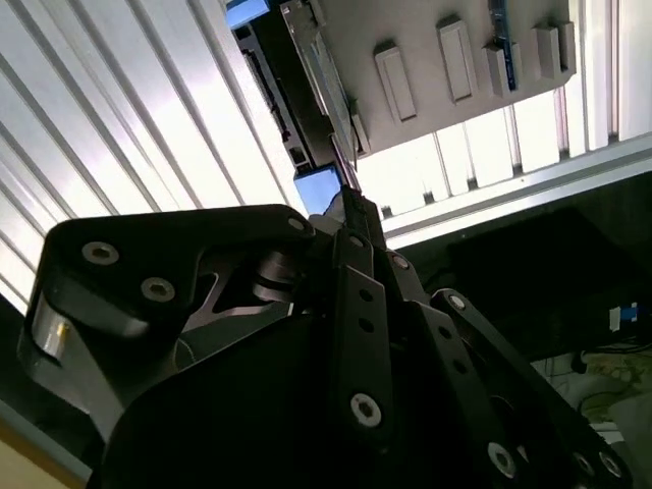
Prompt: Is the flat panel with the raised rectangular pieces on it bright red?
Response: No, the panel with the raised rectangular pieces is grey.

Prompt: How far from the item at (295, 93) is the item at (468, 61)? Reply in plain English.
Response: The real-world distance between the item at (468, 61) and the item at (295, 93) is approximately 0.177m.

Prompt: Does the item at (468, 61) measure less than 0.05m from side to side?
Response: Yes

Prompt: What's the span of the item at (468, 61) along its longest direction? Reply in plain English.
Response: In real life, the item at (468, 61) is about 0.052m long.

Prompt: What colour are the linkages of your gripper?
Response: The linkages of my gripper are black.

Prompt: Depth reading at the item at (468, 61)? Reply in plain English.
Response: From the viewpoint of this photo, the item at (468, 61) is 0.287m away.

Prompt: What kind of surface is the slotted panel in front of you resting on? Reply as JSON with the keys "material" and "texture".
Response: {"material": "metal", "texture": "ribbed"}

